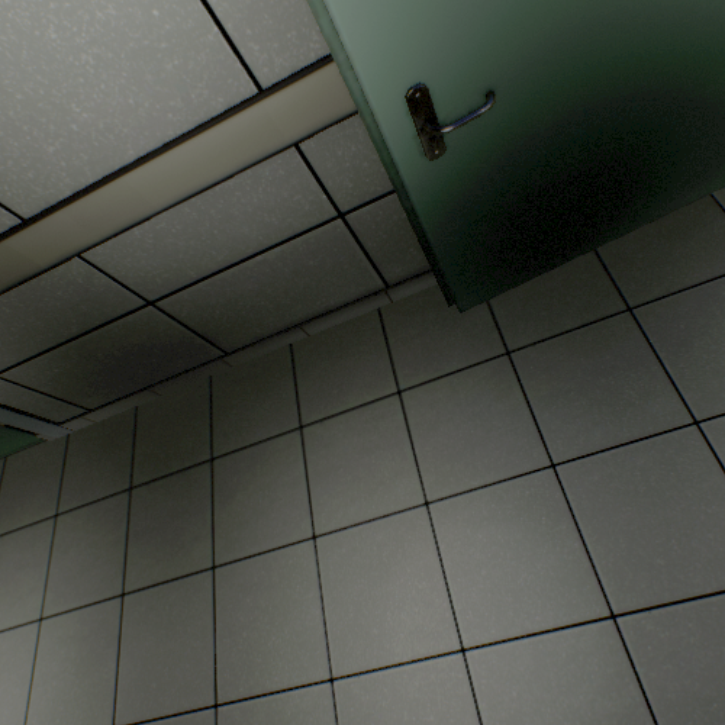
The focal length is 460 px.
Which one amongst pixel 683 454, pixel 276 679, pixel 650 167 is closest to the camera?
pixel 683 454

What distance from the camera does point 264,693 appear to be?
176 centimetres

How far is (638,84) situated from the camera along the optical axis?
134cm

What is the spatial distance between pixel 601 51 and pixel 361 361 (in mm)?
1450

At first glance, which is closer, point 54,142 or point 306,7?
point 306,7

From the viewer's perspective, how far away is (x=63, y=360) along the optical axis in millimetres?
2274

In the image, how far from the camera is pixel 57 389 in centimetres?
247

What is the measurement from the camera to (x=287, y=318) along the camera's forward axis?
2.29m

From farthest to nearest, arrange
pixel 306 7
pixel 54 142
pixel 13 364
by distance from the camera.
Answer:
pixel 13 364, pixel 54 142, pixel 306 7

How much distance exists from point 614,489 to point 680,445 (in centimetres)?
27

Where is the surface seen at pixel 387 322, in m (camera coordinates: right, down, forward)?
(0.13, -0.19, 2.25)

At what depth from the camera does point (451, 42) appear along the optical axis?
1.12 m

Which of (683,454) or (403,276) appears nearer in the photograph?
(683,454)

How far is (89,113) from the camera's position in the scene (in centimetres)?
135

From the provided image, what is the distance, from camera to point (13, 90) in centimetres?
128

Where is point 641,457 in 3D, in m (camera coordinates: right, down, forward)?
(0.98, 0.33, 1.57)

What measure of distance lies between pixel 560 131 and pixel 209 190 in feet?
3.81

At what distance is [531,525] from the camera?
5.34 ft

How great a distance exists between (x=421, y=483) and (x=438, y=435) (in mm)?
207

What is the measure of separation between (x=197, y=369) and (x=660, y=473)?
2.14 metres

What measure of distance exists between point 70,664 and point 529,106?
9.47 feet

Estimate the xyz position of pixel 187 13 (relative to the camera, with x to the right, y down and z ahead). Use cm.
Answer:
(-43, -87, 119)

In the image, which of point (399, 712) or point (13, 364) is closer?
point (399, 712)
